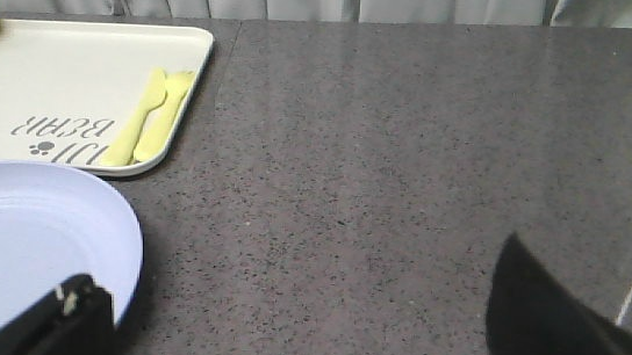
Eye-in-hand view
Question: How far off is the plate at (11,260) from the hand's fingertips?
Answer: 32.8 cm

